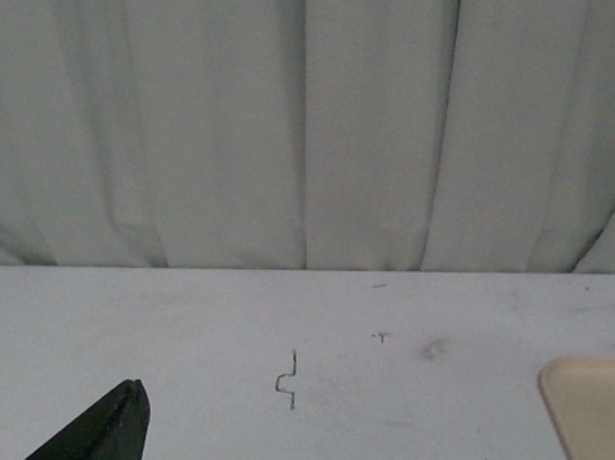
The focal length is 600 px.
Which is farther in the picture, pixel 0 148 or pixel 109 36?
pixel 0 148

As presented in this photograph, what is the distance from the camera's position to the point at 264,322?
0.547 metres

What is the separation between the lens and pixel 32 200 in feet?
1.863

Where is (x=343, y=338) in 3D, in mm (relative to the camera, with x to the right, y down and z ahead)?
(32, 97, 523)

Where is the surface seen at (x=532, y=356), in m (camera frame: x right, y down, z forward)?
(0.192, 0.108, 0.496)

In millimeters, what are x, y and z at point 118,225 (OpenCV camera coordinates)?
(-186, -4, 590)

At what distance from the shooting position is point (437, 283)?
600mm

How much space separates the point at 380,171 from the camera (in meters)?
0.537

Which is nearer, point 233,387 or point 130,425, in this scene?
point 130,425

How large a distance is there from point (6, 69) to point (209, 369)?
11.64 inches

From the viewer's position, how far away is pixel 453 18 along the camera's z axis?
46.8cm

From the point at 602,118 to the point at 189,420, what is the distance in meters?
0.425

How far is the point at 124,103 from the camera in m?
0.522

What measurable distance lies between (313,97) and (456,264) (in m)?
0.231

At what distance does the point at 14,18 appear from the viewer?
0.473 meters

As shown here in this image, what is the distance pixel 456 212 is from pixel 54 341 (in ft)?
1.257

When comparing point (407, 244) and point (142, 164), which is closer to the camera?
point (142, 164)

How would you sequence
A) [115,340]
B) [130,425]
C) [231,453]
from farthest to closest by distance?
[115,340]
[231,453]
[130,425]

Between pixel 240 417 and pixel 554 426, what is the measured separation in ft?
0.767

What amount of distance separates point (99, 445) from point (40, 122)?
49.7 centimetres

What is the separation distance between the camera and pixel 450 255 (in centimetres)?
59.6

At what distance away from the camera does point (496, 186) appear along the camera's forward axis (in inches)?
21.26

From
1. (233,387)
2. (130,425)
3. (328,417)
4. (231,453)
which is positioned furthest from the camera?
(233,387)
